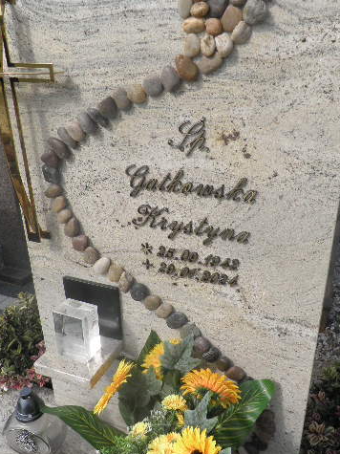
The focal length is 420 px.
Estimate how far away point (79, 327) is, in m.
0.96
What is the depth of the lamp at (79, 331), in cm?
98.5
